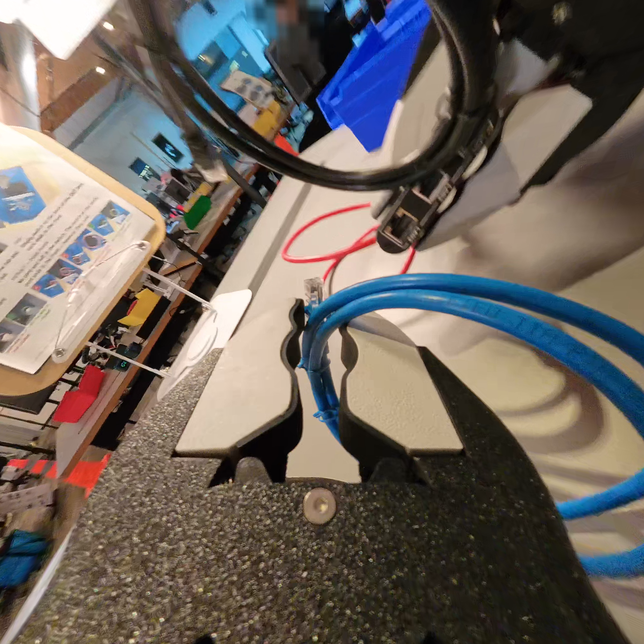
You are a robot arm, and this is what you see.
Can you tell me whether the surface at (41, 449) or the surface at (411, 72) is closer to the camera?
The surface at (411, 72).
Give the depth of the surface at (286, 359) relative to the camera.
9.0 cm.
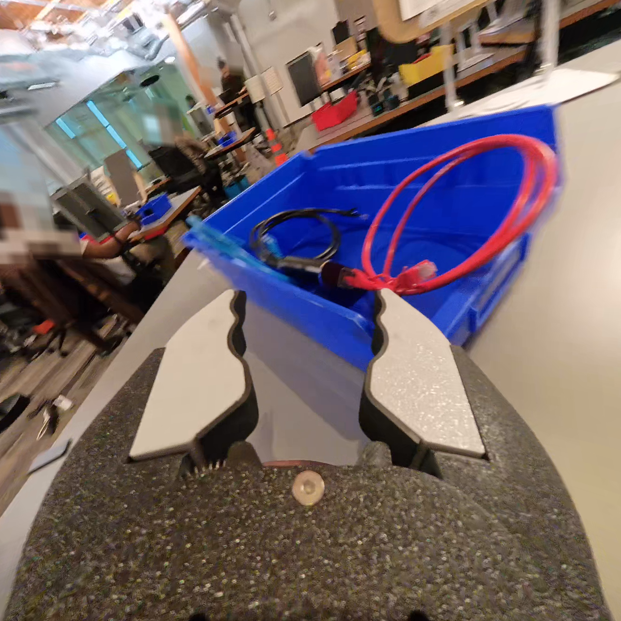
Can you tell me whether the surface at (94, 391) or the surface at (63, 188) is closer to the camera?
The surface at (94, 391).
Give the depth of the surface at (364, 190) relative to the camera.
32.3 cm.
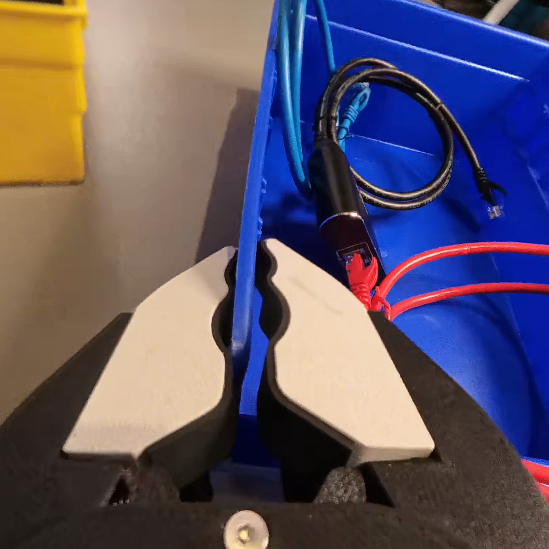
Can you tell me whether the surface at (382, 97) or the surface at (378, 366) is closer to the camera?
The surface at (378, 366).
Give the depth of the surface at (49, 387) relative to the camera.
7.3 cm.
